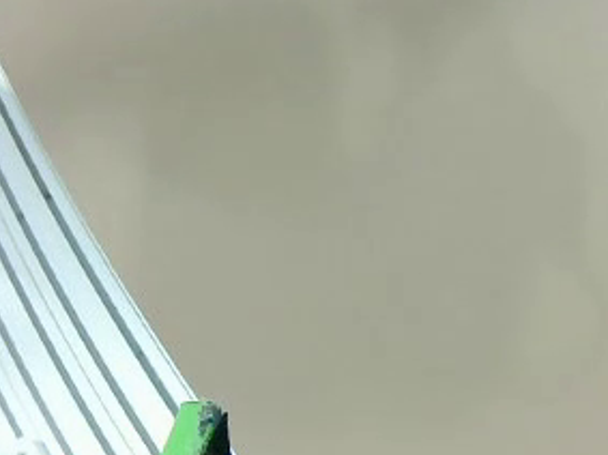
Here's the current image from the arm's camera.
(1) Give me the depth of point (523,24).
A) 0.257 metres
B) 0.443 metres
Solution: B
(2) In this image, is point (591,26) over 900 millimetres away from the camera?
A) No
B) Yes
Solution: A
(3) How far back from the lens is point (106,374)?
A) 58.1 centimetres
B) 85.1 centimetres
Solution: A
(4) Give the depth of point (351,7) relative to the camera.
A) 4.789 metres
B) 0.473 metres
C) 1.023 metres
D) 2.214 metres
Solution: B
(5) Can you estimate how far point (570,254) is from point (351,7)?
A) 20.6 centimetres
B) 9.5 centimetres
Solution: A
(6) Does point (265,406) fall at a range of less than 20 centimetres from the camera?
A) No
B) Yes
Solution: A
